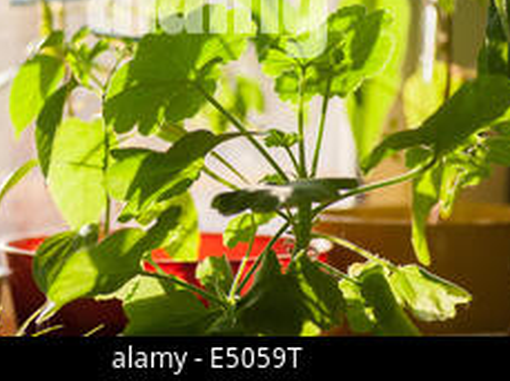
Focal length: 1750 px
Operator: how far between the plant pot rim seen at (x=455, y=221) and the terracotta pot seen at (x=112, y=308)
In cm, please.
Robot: 35.1 centimetres
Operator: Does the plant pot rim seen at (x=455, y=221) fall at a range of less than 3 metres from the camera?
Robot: yes
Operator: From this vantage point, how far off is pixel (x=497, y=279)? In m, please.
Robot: 1.150 metres
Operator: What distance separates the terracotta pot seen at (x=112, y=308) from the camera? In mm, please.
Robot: 981 millimetres
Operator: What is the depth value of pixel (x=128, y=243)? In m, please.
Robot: 0.839 metres
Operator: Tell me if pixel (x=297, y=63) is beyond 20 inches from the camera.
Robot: yes
